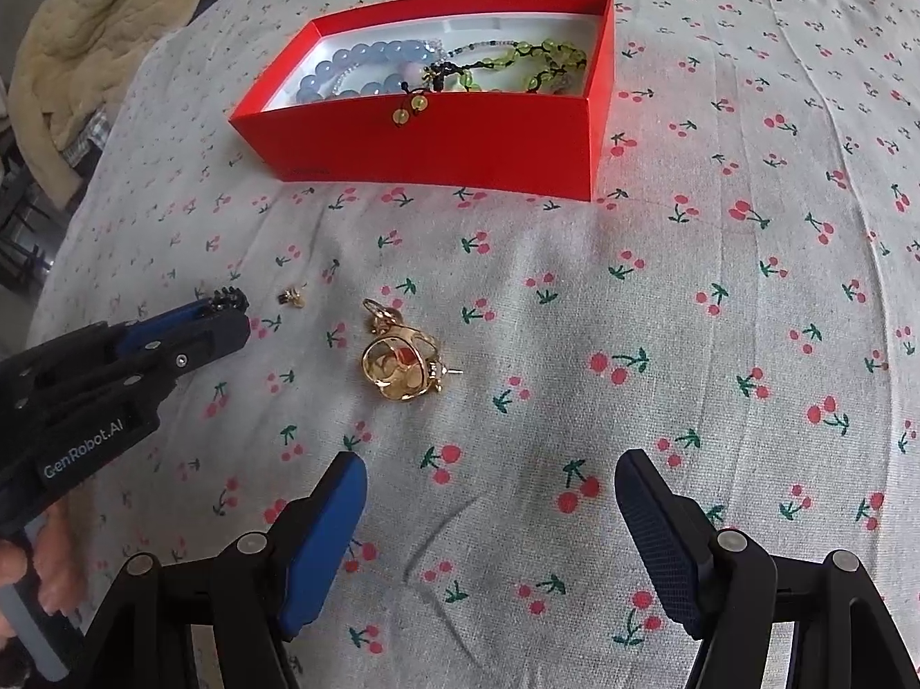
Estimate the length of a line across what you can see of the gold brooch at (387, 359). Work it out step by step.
True span: about 2.5 cm
Edges: (367, 379), (418, 330)
Span in the image = sqrt((418 - 367)^2 + (379 - 330)^2) = 71 px
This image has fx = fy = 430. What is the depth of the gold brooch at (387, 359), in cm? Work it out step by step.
Depth = focal length * true span / span in the image = 430 * 2.5 / 71 = 15.1 cm
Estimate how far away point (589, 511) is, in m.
0.120
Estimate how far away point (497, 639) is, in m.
0.105
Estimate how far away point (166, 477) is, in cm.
14.9
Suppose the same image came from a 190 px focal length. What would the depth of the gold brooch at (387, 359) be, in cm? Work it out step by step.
Depth = focal length * true span / span in the image = 190 * 2.5 / 71 = 6.7 cm
